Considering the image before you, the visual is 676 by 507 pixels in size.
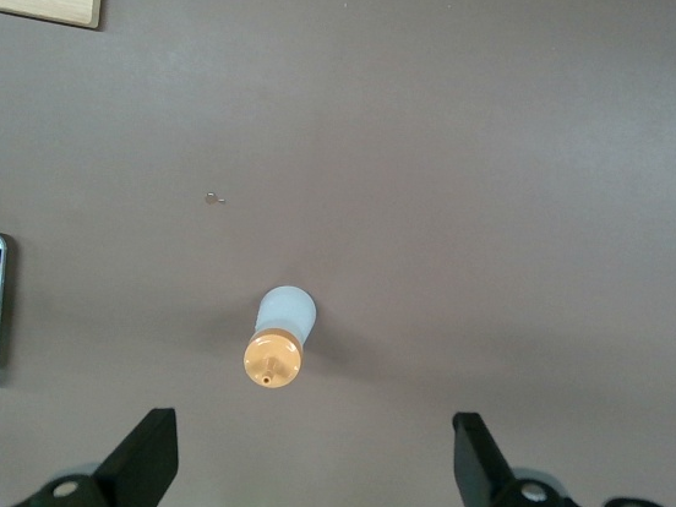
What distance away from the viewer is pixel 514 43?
54.2 cm

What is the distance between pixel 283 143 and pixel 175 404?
36.7cm

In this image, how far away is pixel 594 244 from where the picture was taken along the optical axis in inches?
22.71

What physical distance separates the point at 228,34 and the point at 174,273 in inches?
11.59

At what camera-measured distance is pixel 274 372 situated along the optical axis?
0.443 meters

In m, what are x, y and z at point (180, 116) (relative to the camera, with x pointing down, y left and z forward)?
(-0.163, 0.187, 0.567)

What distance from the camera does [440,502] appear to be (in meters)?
0.641

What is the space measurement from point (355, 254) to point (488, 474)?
47.8 centimetres

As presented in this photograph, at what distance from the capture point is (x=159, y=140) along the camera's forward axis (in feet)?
1.877

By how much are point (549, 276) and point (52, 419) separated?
674 mm

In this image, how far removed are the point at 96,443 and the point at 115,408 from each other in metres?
0.060

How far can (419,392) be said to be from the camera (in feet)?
2.018

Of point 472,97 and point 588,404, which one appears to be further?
point 588,404

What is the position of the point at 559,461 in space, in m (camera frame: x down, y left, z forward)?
(0.279, -0.297, 0.625)

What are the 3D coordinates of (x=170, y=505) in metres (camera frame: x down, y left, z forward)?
(0.344, 0.229, 0.653)

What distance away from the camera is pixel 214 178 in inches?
22.74

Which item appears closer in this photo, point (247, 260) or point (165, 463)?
point (165, 463)

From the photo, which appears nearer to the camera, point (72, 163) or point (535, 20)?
point (535, 20)

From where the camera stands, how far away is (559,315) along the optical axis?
1.945 ft

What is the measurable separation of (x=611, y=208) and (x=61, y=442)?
774 millimetres

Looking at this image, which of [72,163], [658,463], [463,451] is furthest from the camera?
[658,463]

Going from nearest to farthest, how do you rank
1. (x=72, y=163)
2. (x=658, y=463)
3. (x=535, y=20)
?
(x=535, y=20), (x=72, y=163), (x=658, y=463)

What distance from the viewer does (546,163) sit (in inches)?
22.16
